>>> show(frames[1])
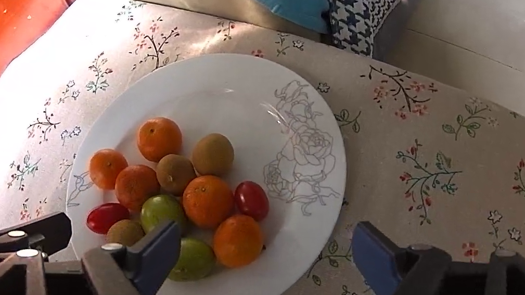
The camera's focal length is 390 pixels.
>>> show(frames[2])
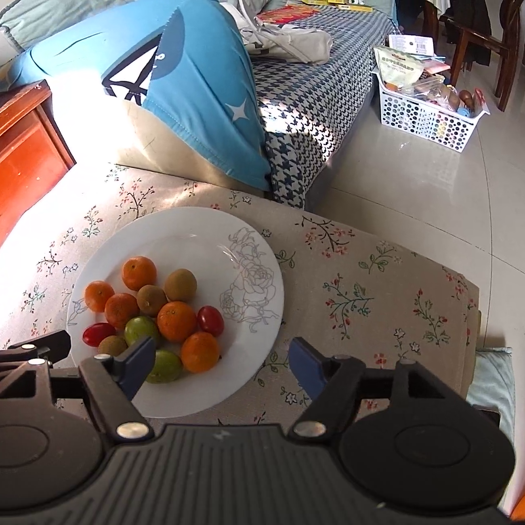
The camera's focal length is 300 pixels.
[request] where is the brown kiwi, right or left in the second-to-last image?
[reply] left
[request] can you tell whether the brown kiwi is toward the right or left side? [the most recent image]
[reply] left
